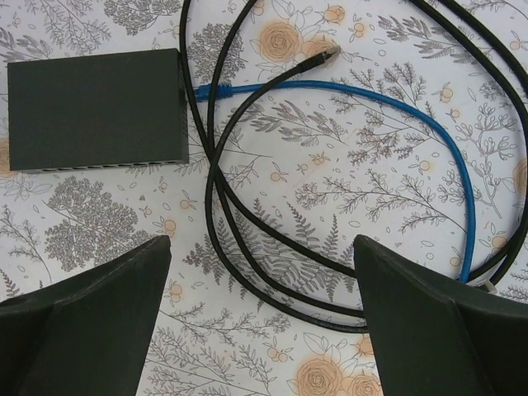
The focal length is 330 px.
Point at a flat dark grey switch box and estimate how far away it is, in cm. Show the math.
Pixel: (96, 107)
Edges: (8, 115), (185, 105)
Apparent size = sqrt((185 - 8)**2 + (115 - 105)**2) = 177 px
Physical size ~ 16.1 cm
Distance = focal length * physical size / apparent size = 330 * 16.1 / 177 = 30.0 cm
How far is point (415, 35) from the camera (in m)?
0.294
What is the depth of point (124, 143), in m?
0.281
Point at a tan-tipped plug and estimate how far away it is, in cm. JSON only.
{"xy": [326, 56], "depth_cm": 28.4}
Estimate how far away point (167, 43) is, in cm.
30.9
